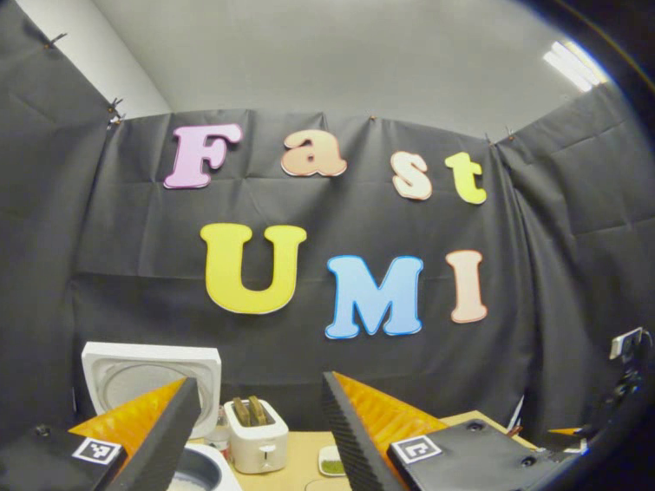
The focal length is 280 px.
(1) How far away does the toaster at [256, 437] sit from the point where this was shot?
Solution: 47.9 cm
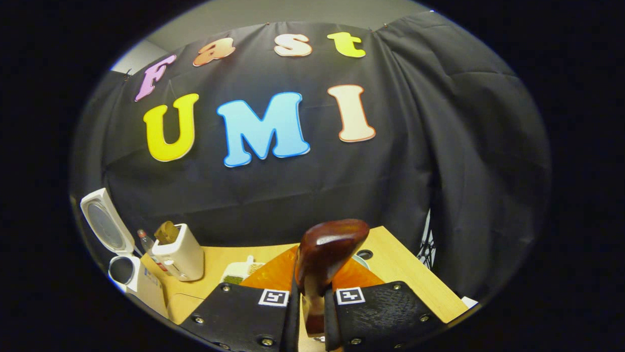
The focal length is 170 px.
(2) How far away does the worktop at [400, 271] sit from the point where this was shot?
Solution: 33.9 cm
